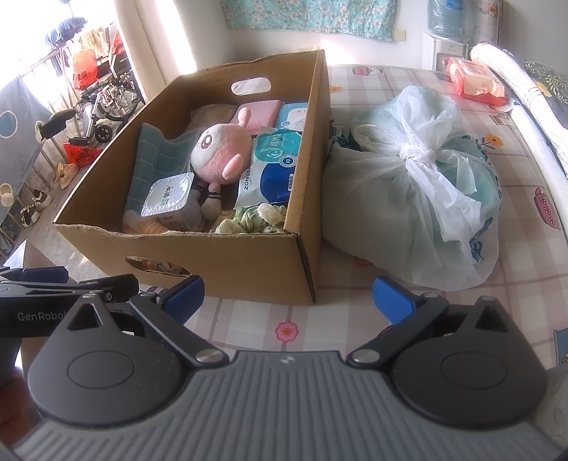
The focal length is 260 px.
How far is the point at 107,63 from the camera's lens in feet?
4.932

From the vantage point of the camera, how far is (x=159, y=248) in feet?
0.634

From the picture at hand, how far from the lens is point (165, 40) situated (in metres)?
1.296

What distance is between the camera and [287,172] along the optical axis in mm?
294

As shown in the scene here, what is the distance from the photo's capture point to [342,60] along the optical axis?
176.2 cm

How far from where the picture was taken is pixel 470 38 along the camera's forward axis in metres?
1.169

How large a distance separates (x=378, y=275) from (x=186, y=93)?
0.474 meters

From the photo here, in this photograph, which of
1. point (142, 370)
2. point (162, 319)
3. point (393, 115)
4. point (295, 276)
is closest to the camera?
point (142, 370)

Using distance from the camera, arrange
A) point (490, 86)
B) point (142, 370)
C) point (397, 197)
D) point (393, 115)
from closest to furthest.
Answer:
point (142, 370)
point (397, 197)
point (393, 115)
point (490, 86)

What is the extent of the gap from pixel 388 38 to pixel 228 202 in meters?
1.900

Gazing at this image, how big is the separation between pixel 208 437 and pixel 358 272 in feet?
0.777

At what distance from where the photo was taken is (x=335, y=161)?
256 mm

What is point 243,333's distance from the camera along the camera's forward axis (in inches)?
9.17

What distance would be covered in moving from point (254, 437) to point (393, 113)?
303mm

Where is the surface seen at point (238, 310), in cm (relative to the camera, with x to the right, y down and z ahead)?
(-4.8, 9.3, 24.9)

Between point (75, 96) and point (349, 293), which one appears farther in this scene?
point (75, 96)

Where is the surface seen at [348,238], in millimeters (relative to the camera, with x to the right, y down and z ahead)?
(57, 21, 242)

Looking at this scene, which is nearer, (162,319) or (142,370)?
(142,370)

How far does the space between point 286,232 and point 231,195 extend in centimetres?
18.5

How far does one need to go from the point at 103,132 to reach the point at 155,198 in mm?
2174

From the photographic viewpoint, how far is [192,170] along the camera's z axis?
1.099 ft

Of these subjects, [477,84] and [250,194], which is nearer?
[250,194]

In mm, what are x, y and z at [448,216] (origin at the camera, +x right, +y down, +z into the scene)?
(137, 0, 198)
